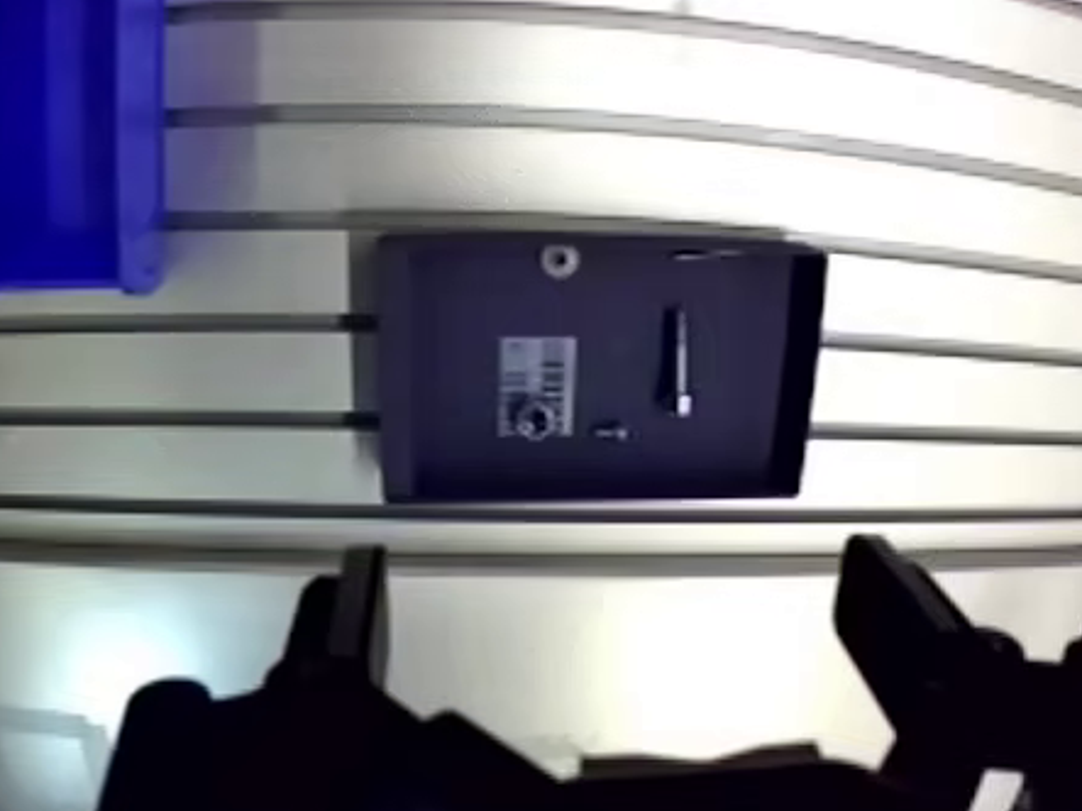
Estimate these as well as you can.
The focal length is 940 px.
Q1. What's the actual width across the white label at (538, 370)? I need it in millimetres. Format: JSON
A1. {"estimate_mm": 37}

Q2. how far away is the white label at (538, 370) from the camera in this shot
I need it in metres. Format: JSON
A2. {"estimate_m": 0.449}

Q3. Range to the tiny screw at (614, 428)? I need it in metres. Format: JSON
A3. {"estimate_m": 0.458}

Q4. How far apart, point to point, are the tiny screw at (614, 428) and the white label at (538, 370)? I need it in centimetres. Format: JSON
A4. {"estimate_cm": 4.8}

